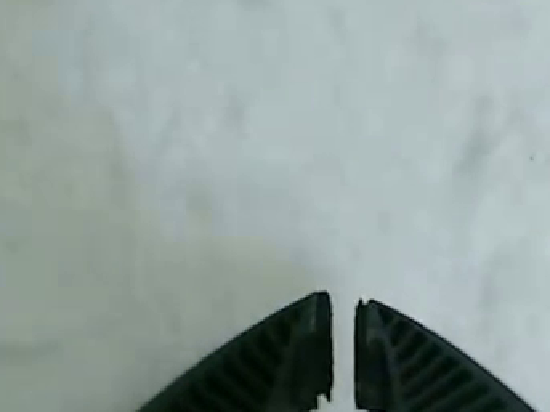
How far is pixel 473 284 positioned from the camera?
150mm

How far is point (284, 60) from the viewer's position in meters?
0.157

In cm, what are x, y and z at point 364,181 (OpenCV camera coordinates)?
(1.9, -0.5, 15.3)

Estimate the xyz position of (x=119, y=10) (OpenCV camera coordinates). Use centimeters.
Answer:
(-3.2, -4.1, 15.8)

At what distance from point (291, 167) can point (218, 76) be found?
2.5cm

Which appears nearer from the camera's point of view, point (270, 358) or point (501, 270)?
point (270, 358)

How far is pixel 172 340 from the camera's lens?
14.9 cm

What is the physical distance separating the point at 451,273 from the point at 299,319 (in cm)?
4.3

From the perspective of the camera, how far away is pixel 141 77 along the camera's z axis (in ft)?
0.512

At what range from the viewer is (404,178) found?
15.4cm

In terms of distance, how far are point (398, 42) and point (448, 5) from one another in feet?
0.044

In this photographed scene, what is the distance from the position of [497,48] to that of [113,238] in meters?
0.091

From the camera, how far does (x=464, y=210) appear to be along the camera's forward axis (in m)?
0.152

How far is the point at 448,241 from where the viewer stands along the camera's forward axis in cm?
15.2

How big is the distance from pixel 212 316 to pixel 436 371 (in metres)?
0.056

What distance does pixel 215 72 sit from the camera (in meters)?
0.156

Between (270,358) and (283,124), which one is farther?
(283,124)

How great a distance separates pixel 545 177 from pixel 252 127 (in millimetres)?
65

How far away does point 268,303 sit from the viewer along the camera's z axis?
150 mm

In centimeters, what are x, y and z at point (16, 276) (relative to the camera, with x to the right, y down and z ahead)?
(-5.0, 1.4, 15.0)
